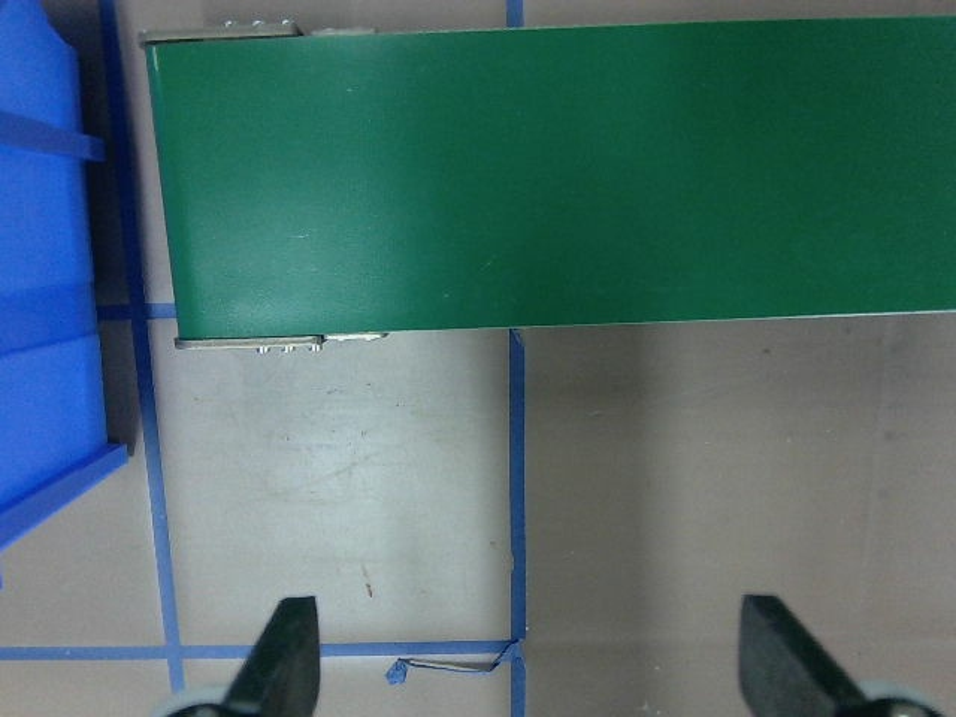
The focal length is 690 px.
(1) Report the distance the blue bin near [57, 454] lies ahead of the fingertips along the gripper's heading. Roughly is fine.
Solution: Around 23 cm.
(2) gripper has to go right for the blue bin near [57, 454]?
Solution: No.
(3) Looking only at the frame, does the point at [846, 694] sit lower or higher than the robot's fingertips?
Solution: Lower.
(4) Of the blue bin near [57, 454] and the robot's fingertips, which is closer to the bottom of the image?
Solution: The robot's fingertips.
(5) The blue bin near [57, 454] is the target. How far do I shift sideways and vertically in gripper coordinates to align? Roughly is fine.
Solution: 25 cm left, 2 cm down.
